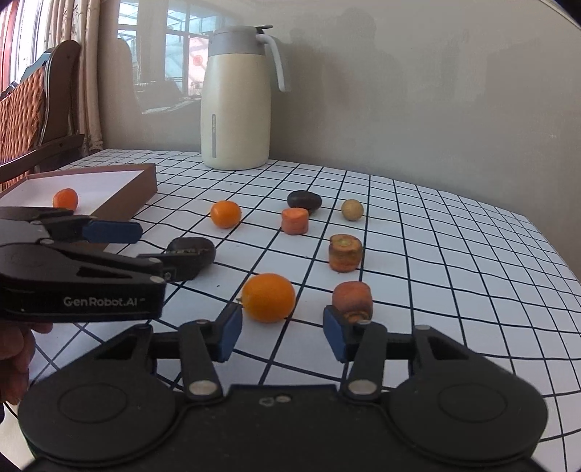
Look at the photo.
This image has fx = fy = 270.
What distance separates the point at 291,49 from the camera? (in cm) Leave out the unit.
44.5

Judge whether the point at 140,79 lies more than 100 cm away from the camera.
no

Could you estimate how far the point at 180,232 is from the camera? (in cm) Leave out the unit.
28.5

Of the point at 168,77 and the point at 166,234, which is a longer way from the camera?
point at 168,77

